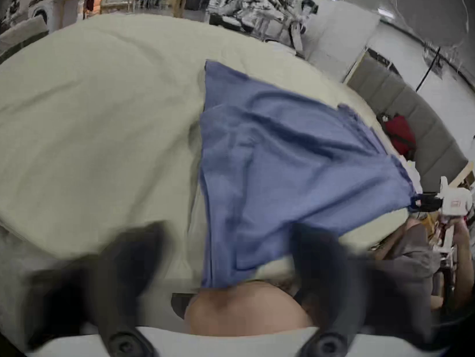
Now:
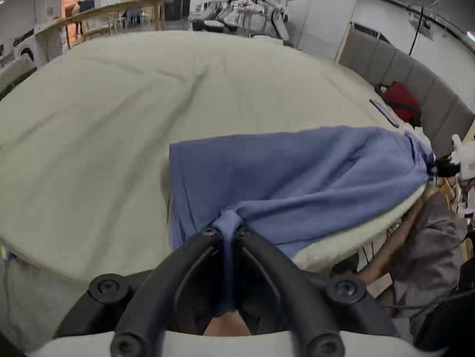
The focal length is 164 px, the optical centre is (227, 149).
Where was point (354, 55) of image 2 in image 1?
[364, 81]
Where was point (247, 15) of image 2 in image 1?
[266, 19]
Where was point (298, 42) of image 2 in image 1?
[310, 55]
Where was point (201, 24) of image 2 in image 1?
[219, 19]
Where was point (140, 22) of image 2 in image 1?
[158, 5]
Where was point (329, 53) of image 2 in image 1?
[338, 72]
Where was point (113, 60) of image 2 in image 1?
[130, 40]
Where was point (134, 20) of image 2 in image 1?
[153, 2]
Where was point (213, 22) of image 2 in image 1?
[230, 19]
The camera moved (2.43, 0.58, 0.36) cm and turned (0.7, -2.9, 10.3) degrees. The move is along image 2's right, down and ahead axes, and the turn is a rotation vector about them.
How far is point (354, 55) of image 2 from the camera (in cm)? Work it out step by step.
Same point in image 1: (364, 81)
Lens distortion: too large to triangulate
Depth ≈ 86.0 cm
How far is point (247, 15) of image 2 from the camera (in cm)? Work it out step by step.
Same point in image 1: (266, 19)
Lens distortion: too large to triangulate
Depth ≈ 316.8 cm
